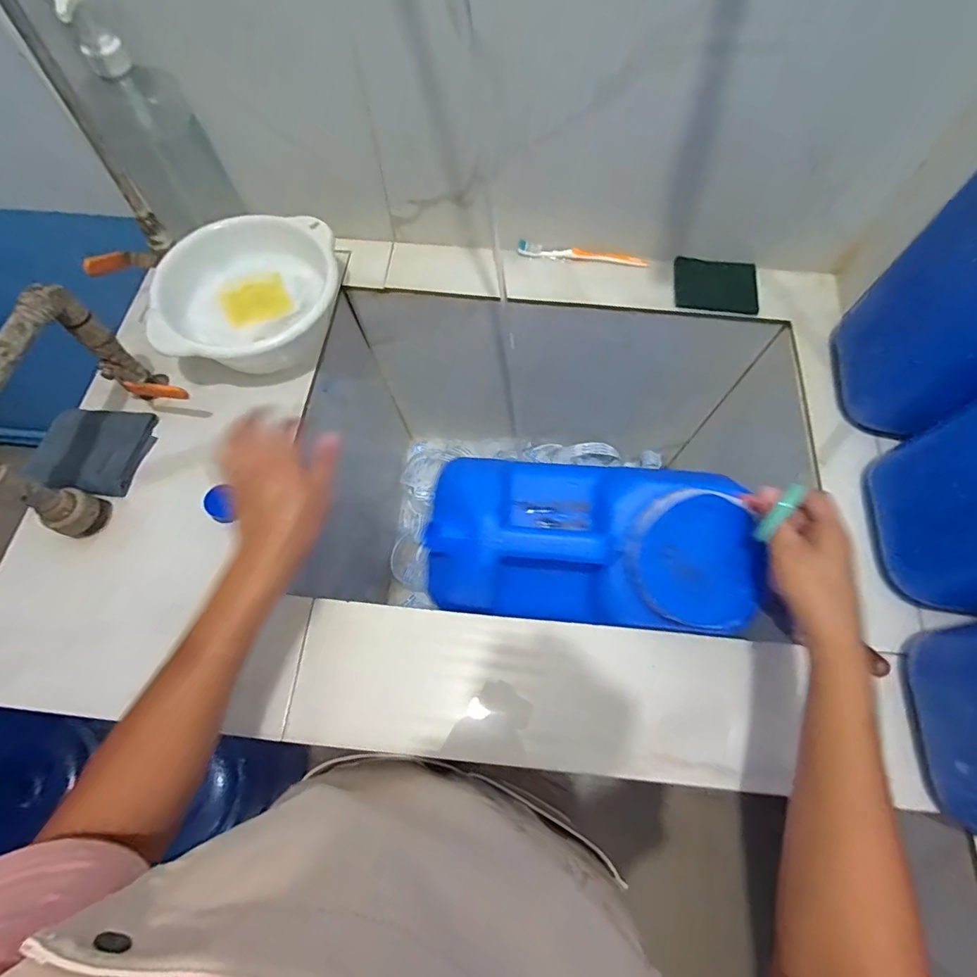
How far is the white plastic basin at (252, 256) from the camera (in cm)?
58.6
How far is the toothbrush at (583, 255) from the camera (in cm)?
66.2
